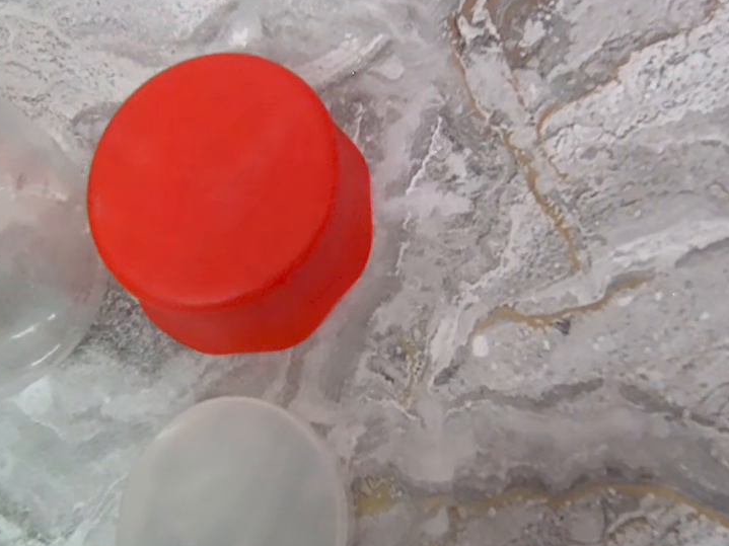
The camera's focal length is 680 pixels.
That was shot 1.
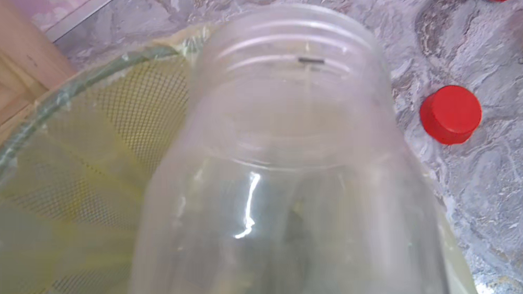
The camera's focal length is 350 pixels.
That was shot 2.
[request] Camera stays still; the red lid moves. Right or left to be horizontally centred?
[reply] left
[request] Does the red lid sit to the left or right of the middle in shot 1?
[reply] left
